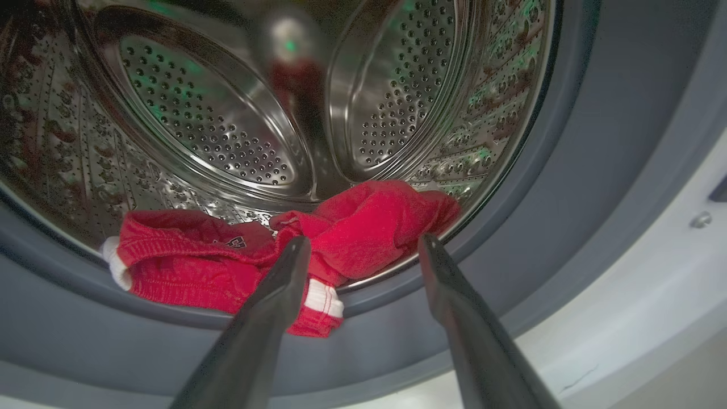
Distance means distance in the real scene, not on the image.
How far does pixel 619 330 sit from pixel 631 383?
0.167ft

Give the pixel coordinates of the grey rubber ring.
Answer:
[596, 170]

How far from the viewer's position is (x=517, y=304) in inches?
4.73

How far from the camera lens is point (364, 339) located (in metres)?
0.177

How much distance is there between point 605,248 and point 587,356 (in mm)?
81

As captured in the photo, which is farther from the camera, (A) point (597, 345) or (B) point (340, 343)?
(B) point (340, 343)

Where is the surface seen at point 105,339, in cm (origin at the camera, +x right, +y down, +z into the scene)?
(-15.0, 8.3, 15.5)

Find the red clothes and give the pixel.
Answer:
(364, 227)

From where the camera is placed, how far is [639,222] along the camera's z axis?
8.2 cm

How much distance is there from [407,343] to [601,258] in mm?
112

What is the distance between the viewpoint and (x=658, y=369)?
5.22 inches

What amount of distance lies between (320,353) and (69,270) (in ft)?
0.535

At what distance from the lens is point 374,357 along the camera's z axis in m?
0.167

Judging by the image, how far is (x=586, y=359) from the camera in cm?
13.5

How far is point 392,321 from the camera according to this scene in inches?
6.96

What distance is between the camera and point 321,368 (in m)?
0.172

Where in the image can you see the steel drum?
(216, 131)

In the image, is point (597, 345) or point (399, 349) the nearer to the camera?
point (597, 345)

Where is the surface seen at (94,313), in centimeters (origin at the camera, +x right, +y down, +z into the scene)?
(-16.1, 6.9, 15.9)

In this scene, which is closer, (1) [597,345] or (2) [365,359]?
(1) [597,345]
